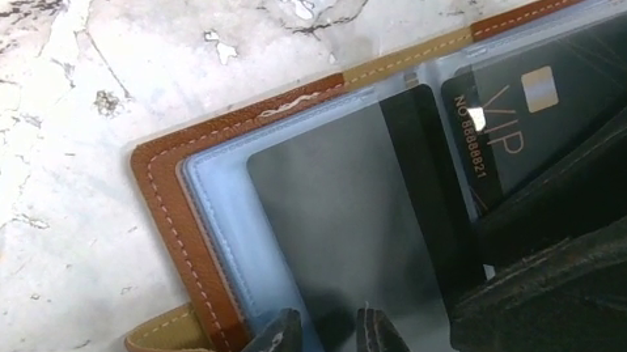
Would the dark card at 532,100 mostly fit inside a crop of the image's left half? no
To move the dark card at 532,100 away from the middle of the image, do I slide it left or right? right
